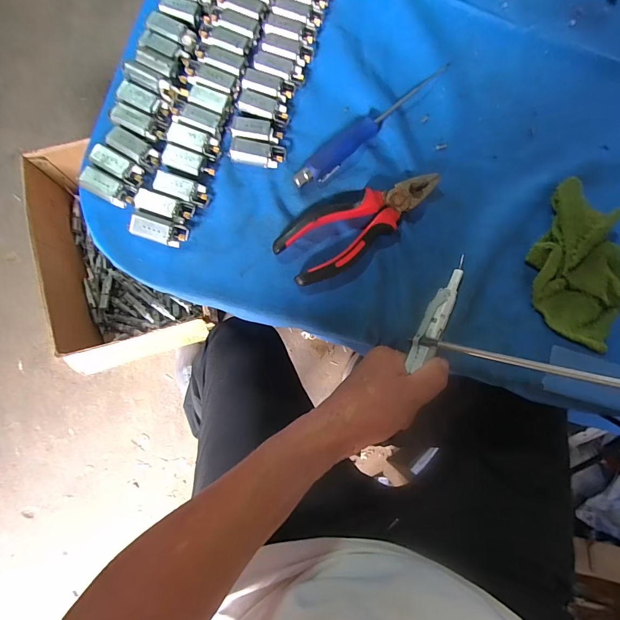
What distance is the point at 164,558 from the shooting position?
0.225m

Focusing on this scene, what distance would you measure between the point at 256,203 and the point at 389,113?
15.4 centimetres

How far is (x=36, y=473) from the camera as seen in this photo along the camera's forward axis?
0.860 m

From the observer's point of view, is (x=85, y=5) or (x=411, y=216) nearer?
(x=411, y=216)

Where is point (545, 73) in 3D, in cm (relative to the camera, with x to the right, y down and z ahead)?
(23.8, -23.8, 36.9)

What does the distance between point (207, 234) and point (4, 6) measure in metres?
1.300

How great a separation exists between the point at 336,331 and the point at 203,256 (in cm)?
13.3

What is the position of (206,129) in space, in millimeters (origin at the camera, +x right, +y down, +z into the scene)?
(-90, -156, 317)

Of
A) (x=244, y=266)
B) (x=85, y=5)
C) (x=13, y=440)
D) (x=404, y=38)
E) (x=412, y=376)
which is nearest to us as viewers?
(x=412, y=376)

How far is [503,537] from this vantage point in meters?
0.438

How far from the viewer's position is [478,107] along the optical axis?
1.173 ft

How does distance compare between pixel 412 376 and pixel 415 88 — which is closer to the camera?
pixel 412 376

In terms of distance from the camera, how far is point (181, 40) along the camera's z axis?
0.328m

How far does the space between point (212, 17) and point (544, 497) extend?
24.58 inches

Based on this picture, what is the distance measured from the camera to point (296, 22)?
1.113 feet

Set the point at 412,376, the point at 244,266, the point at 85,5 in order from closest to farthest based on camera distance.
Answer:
the point at 412,376
the point at 244,266
the point at 85,5

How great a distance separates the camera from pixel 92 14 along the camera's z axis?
1.018m

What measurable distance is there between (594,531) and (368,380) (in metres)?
0.872

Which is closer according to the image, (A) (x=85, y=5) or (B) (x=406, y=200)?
(B) (x=406, y=200)

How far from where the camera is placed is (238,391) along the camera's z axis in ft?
1.503

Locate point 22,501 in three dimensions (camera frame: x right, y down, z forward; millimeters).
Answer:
(-667, 444, 850)

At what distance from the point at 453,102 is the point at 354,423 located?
315 millimetres

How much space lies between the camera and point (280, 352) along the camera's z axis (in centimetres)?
51.6
